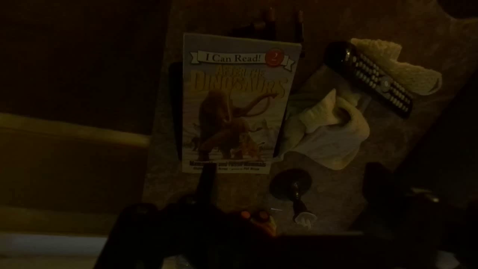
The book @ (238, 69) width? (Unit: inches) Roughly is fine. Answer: 6 inches
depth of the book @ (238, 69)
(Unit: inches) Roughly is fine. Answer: 15 inches
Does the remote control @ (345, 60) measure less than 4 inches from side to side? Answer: Yes
